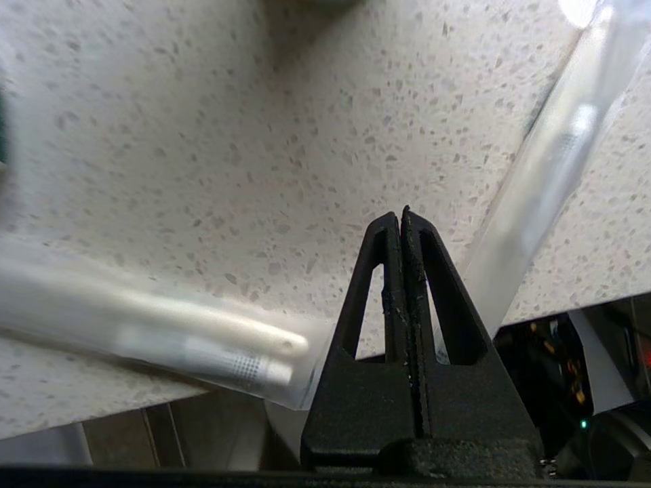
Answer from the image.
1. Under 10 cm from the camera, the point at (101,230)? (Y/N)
N.
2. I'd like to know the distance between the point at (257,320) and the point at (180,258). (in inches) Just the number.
1.7
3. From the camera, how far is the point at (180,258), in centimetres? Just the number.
19.6
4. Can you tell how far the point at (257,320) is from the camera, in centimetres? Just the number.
19.7
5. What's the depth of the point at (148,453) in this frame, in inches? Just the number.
19.4
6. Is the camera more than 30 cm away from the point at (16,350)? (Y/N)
N.
